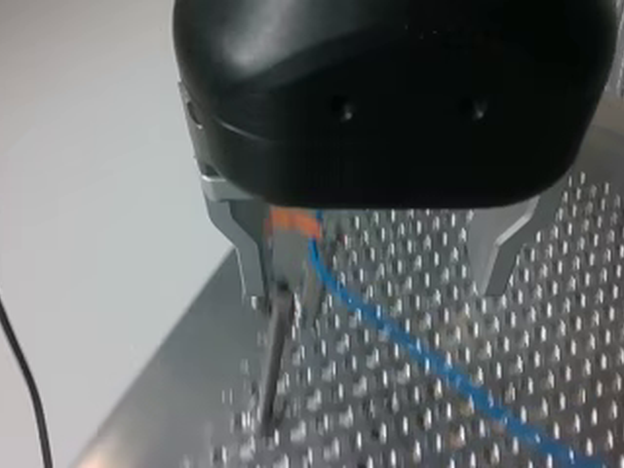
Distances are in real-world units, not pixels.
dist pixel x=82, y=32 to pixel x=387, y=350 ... 39cm
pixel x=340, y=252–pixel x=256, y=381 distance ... 11cm
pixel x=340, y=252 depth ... 40cm
